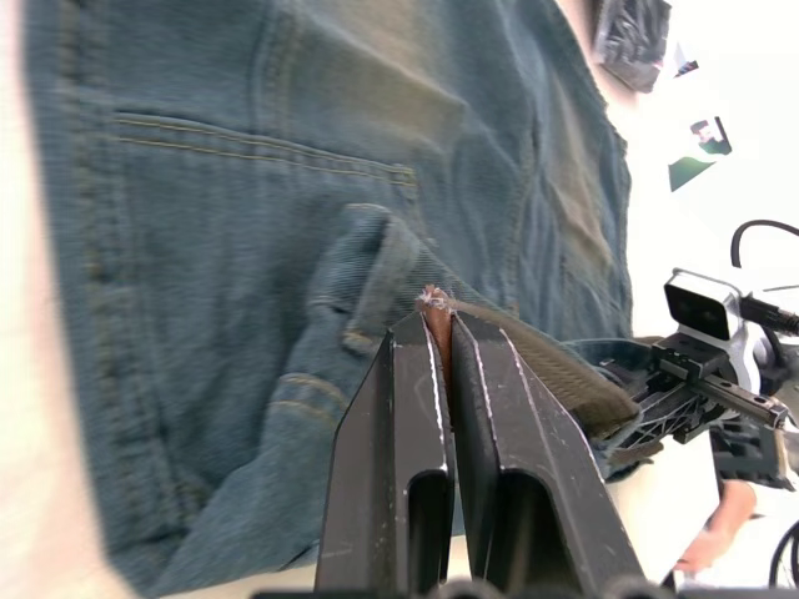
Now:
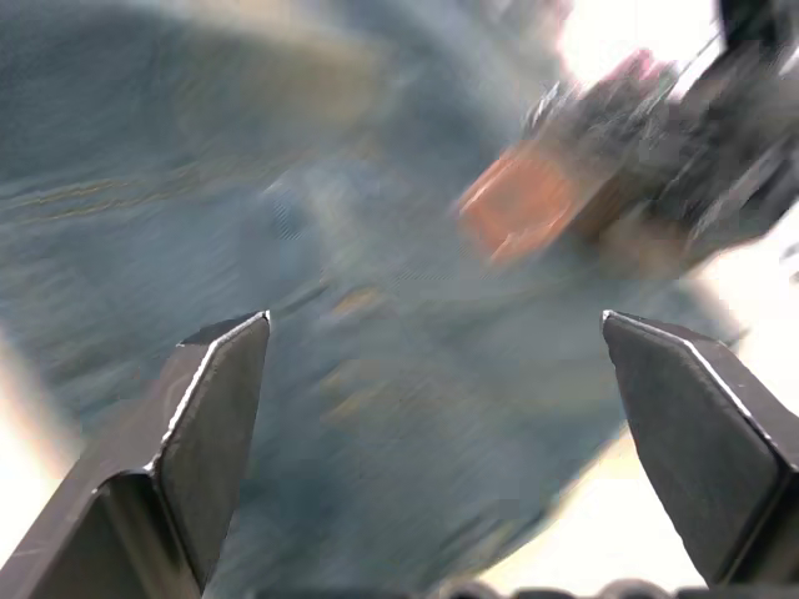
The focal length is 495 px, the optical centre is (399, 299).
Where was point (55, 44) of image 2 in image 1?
[284, 75]
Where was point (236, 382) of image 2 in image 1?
on the gripper
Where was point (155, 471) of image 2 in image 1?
on the gripper
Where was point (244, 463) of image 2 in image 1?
on the gripper
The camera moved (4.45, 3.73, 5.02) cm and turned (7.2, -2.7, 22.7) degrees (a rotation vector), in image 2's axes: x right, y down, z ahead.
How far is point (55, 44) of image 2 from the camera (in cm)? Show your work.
Match in image 1: (284, 75)
Lens distortion: small
Corrected for the turn = (284, 75) rotated by (-7.2, 2.7, -22.7) degrees = (251, 200)
Parallax in x = 251 - 55 = 196 px
Pixels from centre = 251 - 399 = -148 px
Depth = (focal length * move right - pixels from centre * move ahead) / parallax = (495 * 4.45 - (-148) * 5.02) / 196 = (2202.75 - (-742.96)) / 196 = 2945.71 / 196 = 15.0 cm
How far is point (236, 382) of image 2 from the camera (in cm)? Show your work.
Match in image 1: it moves with the camera, so can't triangulate
Depth: about 8.0 cm
